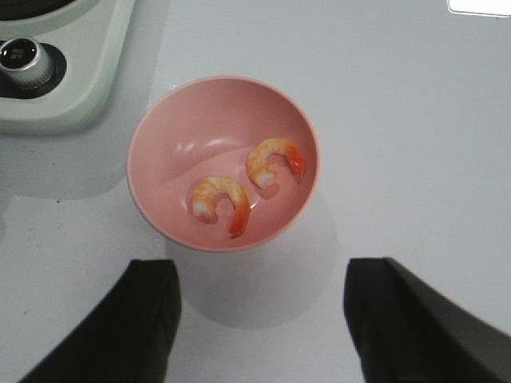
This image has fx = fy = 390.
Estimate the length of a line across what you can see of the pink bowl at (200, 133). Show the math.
True size ~ 13.3 cm
Opposite edges: (127, 164), (318, 164)
Size in pixels = 318 - 127 = 191 px
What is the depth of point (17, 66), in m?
0.28
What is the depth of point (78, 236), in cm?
31.6
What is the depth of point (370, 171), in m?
0.33
